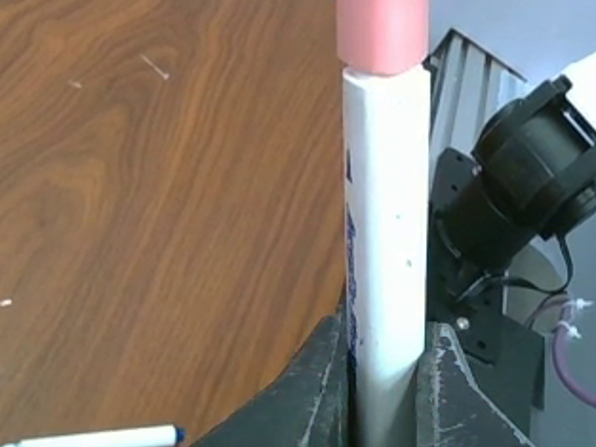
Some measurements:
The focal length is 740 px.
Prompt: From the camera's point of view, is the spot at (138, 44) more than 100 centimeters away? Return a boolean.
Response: false

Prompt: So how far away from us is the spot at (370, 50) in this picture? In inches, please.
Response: Close to 3.7 inches.

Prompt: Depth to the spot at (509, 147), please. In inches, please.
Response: Its depth is about 17.9 inches.

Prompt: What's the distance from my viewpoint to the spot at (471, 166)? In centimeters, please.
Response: Somewhere near 61.3 centimeters.

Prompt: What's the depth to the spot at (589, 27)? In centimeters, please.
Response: Looks like 71.9 centimeters.

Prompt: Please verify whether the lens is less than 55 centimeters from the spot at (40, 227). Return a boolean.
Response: true

